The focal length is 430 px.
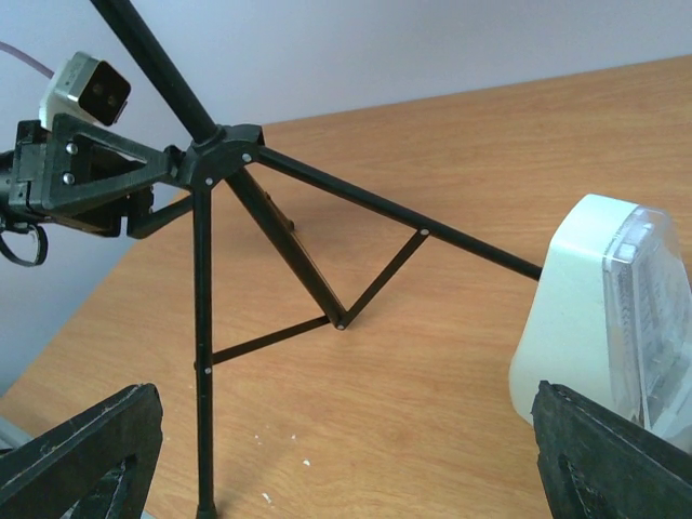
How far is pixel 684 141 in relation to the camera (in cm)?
44.9

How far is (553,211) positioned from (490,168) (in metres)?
0.114

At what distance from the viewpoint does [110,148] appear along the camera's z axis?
0.294 metres

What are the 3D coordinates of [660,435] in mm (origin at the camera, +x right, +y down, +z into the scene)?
(187, 105, 248)

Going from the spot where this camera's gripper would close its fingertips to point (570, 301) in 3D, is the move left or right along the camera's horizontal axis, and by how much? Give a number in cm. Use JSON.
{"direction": "right", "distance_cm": 11.1}

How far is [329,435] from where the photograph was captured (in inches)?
15.47

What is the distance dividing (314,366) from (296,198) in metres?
0.315

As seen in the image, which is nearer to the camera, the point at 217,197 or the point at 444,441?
the point at 444,441

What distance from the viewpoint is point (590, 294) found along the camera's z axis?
19.5 centimetres

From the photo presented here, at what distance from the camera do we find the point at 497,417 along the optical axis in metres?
0.344

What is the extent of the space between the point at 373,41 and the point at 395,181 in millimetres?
255

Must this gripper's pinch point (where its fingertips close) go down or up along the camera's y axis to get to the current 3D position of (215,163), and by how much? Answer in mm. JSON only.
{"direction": "up", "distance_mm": 98}

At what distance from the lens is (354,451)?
373 millimetres

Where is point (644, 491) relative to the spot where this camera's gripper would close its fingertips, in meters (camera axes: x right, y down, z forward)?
(0.043, 0.000, -0.035)

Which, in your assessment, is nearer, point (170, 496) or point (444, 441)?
point (444, 441)

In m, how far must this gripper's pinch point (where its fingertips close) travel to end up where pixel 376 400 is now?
0.319

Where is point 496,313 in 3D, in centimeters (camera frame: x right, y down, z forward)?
(14.7, 5.4, 40.7)

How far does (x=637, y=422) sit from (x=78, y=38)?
985mm

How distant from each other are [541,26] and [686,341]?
496 mm

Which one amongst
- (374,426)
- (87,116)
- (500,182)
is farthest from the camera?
(500,182)

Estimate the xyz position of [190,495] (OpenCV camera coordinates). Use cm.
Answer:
(-14.8, 23.2, 40.9)

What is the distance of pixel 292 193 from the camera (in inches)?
27.57

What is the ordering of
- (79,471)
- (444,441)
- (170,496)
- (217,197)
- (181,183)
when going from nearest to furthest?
(79,471) → (181,183) → (444,441) → (170,496) → (217,197)

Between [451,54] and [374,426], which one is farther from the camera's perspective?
[451,54]

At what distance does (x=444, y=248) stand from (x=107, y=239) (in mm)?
681

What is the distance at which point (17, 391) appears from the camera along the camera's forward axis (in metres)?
0.643

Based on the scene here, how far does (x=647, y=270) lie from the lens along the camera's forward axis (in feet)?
0.612
